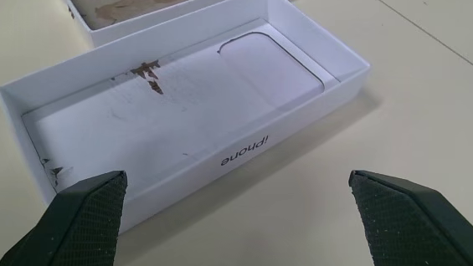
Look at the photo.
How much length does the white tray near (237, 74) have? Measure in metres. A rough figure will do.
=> 0.21
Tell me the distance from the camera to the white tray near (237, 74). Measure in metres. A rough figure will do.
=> 0.23
